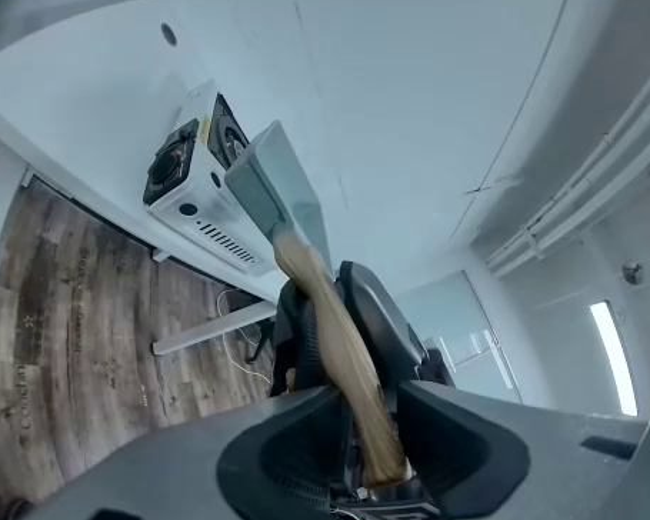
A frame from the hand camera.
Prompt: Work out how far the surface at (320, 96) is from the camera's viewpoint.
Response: 68.6 cm.

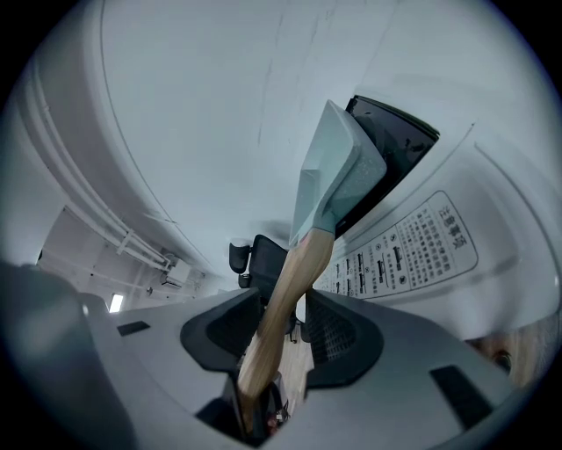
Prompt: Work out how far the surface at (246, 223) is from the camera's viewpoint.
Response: 113.1 cm.

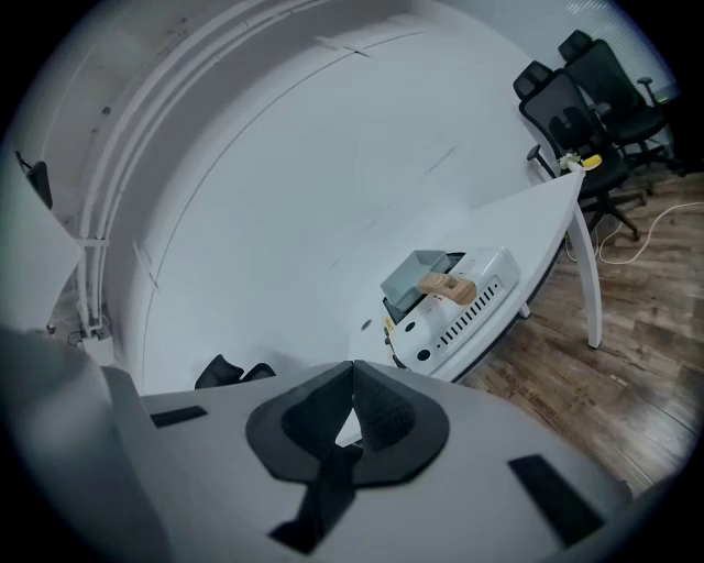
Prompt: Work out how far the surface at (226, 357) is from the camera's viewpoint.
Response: 92.6 cm.

